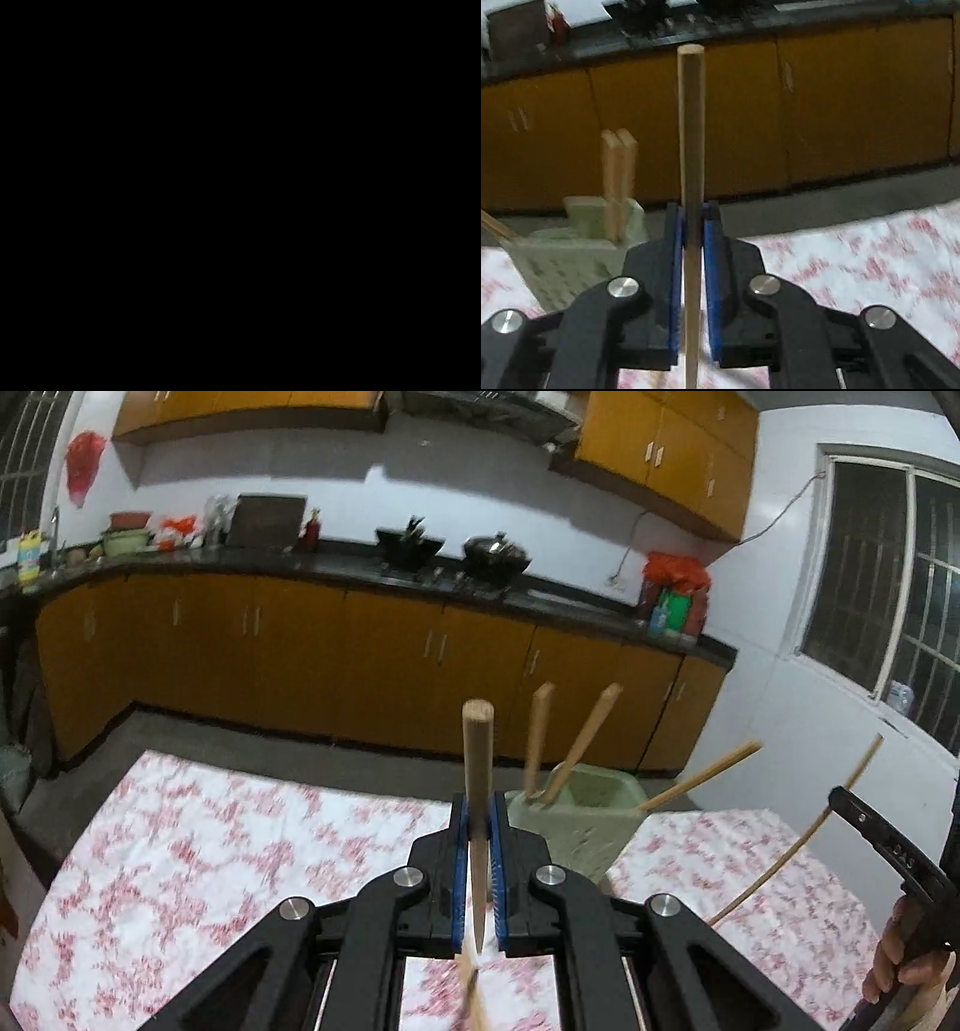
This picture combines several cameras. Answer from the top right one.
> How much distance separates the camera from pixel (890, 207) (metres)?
about 1.47 m
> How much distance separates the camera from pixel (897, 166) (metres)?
about 1.60 m
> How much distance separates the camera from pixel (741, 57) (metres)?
about 1.35 m
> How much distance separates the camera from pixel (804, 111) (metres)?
about 1.46 m
